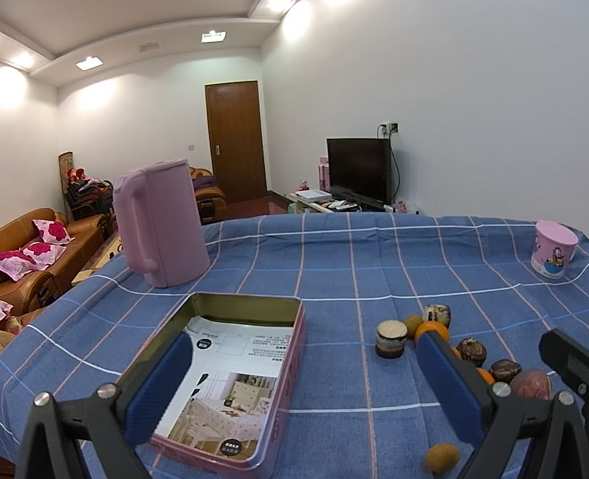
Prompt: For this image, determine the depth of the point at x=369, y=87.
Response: Roughly 68.7 inches

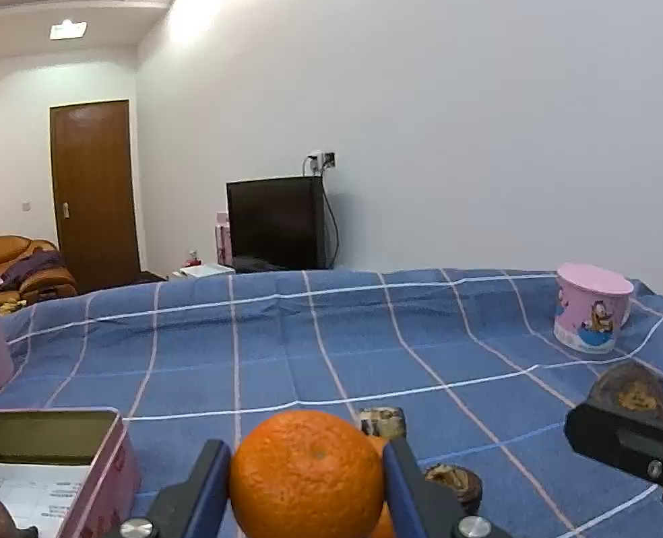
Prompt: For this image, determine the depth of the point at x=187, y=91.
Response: Roughly 113.2 inches

